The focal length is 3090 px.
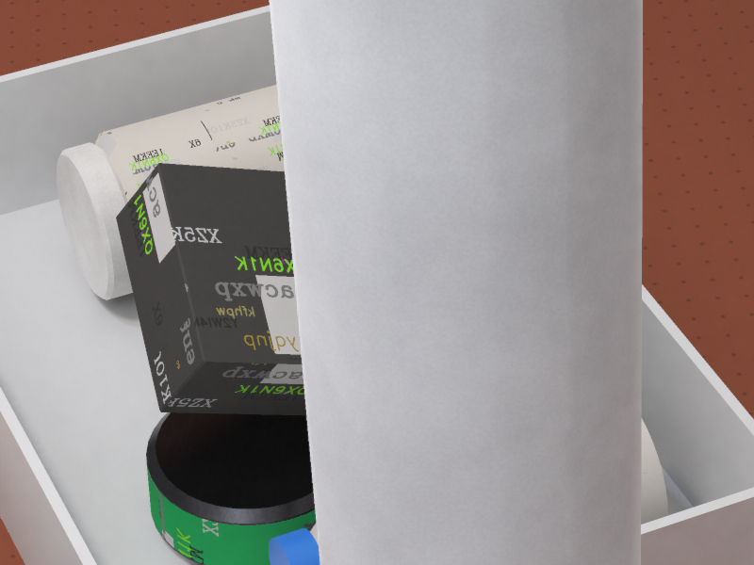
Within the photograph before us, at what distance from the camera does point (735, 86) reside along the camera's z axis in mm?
1483

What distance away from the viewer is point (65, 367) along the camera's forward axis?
4.351 ft

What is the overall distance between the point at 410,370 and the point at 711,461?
21.82 inches

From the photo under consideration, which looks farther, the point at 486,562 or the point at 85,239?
the point at 85,239

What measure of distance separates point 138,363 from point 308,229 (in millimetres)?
653

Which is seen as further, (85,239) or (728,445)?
(85,239)

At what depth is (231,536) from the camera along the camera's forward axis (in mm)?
1209

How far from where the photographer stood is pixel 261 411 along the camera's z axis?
4.001 feet

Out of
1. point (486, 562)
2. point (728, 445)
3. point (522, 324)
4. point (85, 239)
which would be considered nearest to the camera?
point (522, 324)

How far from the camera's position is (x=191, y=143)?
132.8cm

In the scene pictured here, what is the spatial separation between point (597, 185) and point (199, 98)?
76.7cm

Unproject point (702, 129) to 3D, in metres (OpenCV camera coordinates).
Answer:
(0.153, -0.072, 1.456)

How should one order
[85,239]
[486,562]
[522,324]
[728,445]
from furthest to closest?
1. [85,239]
2. [728,445]
3. [486,562]
4. [522,324]

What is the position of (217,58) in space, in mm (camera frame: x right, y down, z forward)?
(-73, -102, 1410)

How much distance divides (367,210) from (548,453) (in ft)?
0.26

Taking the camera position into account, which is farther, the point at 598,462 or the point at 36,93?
the point at 36,93

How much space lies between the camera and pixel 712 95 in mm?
1477

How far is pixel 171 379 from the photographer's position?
119.0 cm

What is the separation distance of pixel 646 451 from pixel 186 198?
0.20m

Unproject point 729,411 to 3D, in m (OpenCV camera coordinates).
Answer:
(0.136, 0.050, 1.192)

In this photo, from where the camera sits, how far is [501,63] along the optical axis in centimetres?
63.0

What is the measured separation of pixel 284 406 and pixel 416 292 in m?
0.56

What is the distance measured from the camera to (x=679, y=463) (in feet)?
4.11
